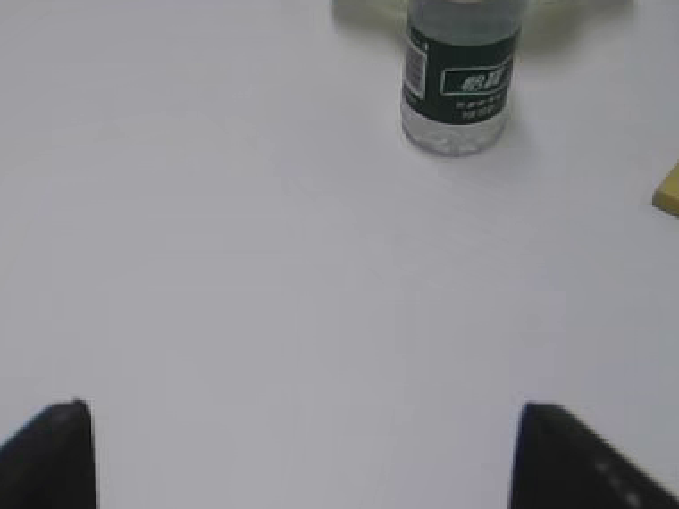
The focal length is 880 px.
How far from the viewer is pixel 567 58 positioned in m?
0.554

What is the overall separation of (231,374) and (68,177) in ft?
0.546

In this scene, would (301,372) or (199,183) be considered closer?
(301,372)

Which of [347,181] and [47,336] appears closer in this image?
[47,336]

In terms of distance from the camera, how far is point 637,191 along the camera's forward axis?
0.480 meters

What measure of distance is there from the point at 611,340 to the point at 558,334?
0.078 feet

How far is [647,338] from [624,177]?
0.105 meters

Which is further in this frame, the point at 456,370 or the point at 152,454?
the point at 456,370

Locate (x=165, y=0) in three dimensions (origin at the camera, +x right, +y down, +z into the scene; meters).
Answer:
(-0.121, -0.176, 0.601)

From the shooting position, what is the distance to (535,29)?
57.4 centimetres

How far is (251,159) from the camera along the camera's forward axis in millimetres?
498

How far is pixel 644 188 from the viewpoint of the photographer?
481 millimetres

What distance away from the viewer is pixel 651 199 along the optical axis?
476 mm

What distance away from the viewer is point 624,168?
19.31 inches

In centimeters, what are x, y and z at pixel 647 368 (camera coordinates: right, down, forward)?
(13.8, 5.1, 40.8)

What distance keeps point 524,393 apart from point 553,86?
218 millimetres

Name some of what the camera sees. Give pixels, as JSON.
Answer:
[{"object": "water bottle", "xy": [463, 49]}]

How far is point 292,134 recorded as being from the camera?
0.511 meters
